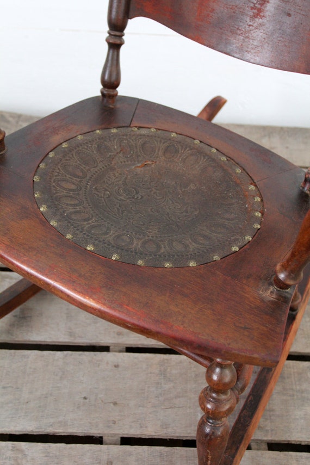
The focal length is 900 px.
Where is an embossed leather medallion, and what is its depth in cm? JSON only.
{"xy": [148, 198], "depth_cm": 120.5}
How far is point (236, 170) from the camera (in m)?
1.256
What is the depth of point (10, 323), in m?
1.420
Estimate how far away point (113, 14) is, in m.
1.285
